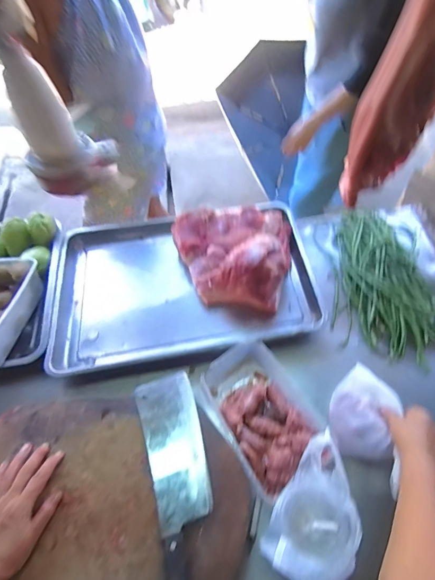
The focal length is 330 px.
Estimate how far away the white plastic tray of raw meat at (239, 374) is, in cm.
62.9
